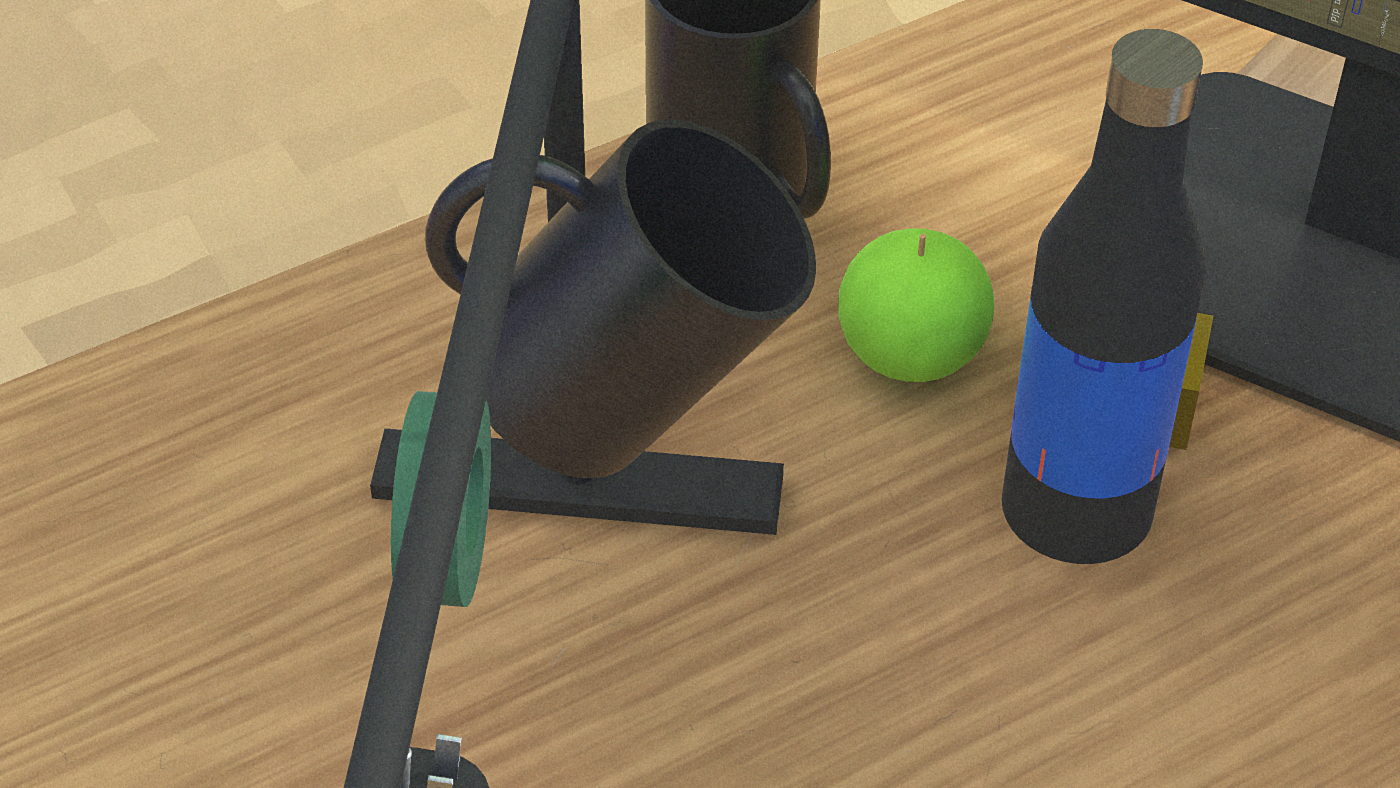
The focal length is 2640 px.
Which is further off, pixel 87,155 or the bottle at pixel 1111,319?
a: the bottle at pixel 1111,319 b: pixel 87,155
b: pixel 87,155

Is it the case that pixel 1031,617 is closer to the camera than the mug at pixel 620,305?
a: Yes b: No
b: No

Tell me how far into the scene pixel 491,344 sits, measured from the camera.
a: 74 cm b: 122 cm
a: 74 cm

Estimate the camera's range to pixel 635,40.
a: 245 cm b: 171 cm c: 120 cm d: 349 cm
a: 245 cm

